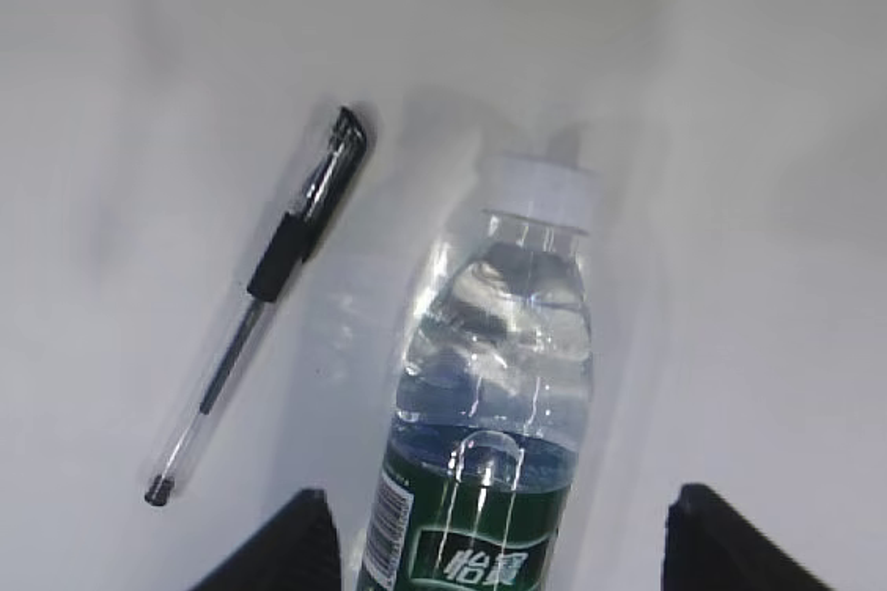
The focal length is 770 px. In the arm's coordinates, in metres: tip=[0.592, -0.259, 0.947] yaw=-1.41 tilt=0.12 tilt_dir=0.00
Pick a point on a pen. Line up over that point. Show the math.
Pen: pixel (305, 219)
Spot straight below the gripper: (485, 329)
Offset right in the image ~ -0.057 m
Offset up in the image ~ 0.025 m
Image right, in the arm's axes = (cos(yaw), sin(yaw)) = (cos(-1.41), sin(-1.41)) = (0.160, -0.987)
Image up, in the arm's axes = (-sin(yaw), cos(yaw)) = (0.987, 0.160)
Move = offset right * image right + offset up * image up = -0.057 * (0.160, -0.987) + 0.025 * (0.987, 0.160) = (0.016, 0.060) m
Target = tip + move = (0.592, -0.259) + (0.016, 0.060) = (0.608, -0.199) m
Distance to move = sqrt(0.016**2 + 0.060**2) = 0.062 m
Lined up already (within 0.02 m)? 0.062 >= 0.02, so no
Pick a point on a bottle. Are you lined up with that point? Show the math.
Bottle: pixel (494, 384)
Spot straight below the gripper: (485, 329)
Offset right in the image ~ 0.003 m
Offset up in the image ~ -0.014 m
Image right, in the arm's axes = (cos(yaw), sin(yaw)) = (cos(-1.41), sin(-1.41)) = (0.160, -0.987)
Image up, in the arm's axes = (-sin(yaw), cos(yaw)) = (0.987, 0.160)
Move = offset right * image right + offset up * image up = 0.003 * (0.160, -0.987) + (-0.014) * (0.987, 0.160) = (-0.013, -0.005) m
Target = tip + move = (0.592, -0.259) + (-0.013, -0.005) = (0.579, -0.264) m
Distance to move = sqrt((-0.013)**2 + (-0.005)**2) = 0.014 m
Lined up (within 0.02 m)? 0.014 < 0.02, so yes
